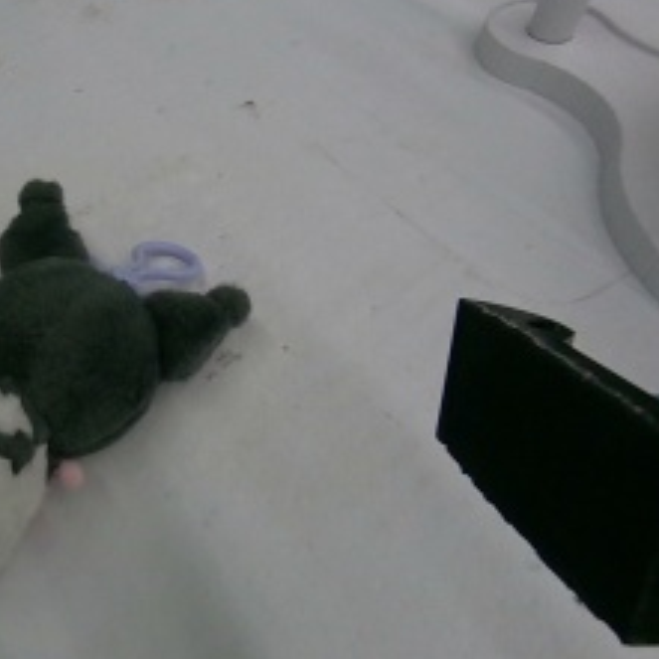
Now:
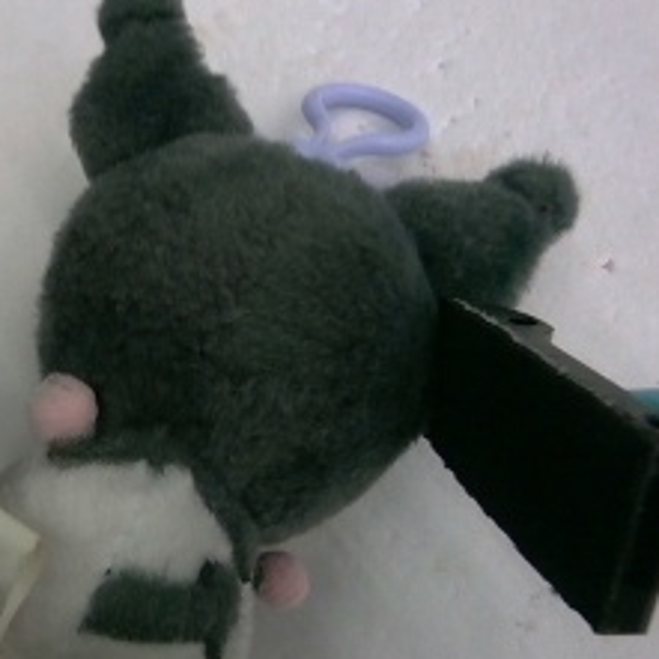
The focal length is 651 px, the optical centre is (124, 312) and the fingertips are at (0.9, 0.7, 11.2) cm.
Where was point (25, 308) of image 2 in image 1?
out of view
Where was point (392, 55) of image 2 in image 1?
[194, 228]
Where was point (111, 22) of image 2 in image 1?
[23, 200]
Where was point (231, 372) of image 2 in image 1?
[40, 353]
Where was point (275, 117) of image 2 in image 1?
[123, 257]
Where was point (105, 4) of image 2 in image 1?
[22, 191]
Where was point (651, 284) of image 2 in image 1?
[303, 357]
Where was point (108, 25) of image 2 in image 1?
[22, 201]
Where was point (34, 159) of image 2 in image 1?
out of view
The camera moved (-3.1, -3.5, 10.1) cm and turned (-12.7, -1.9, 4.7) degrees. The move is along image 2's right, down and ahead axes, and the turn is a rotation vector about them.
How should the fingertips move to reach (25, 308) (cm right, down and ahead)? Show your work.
Match in image 1: out of view, so can't triangulate
Depth by eye: about 14.4 cm
Right of the camera = (x - centre x) * depth / focal length = (25 - 124) * 14.4 / 651 = -2.2 cm
Down from the camera = (y - centre y) * depth / focal length = (308 - 312) * 14.4 / 651 = -0.1 cm
Offset = (right, down, depth) - fingertips = (-2.2, -0.1, 14.4) - (0.9, 0.7, 11.2) = (-3.1, -0.8, 3.2) cm
If I closed now, would that point be between the fingertips? no
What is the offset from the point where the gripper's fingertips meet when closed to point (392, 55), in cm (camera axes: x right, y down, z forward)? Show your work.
Match in image 1: (194, 228)
Lens distortion: small
Corrected for the turn = (194, 228) rotated by (12.7, 1.9, -4.7) degrees = (207, 67)
Shift in x = 207 - 392 = -185 px
Pixels from centre = 207 - 124 = 83 px
Depth = (focal length * move right - pixels from centre * move ahead) / shift = (651 * (-3.1) - 83 * 10.1) / (-185) = (-2018.1 - 838.3) / (-185) = -2856.4 / (-185) = 15.4 cm
Right of the camera = (x - centre x) * depth / focal length = (392 - 124) * 15.4 / 651 = 6.3 cm
Down from the camera = (y - centre y) * depth / focal length = (55 - 312) * 15.4 / 651 = -6.1 cm
Offset = (right, down, depth) - fingertips = (6.3, -6.1, 15.4) - (0.9, 0.7, 11.2) = (5.4, -6.8, 4.2) cm
If I closed now, would that point be between the fingertips? no
